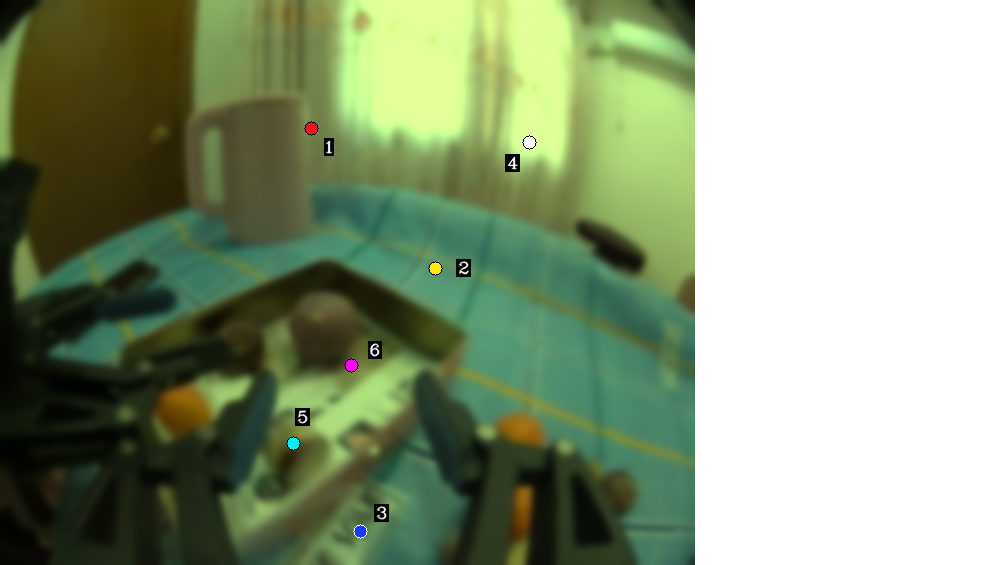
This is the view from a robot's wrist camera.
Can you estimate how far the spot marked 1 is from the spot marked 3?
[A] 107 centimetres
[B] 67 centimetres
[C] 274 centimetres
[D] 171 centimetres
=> [A]
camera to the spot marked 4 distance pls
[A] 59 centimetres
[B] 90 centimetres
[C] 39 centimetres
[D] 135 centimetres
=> [D]
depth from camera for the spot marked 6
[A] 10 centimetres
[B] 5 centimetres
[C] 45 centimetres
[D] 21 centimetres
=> [D]
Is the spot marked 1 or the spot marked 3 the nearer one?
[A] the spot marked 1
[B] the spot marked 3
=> [B]
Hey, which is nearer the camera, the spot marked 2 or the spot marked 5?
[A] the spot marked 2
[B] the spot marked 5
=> [B]
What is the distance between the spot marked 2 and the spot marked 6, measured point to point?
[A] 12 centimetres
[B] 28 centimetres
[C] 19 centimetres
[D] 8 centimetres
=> [C]
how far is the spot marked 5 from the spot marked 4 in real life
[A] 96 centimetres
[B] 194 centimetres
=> [B]
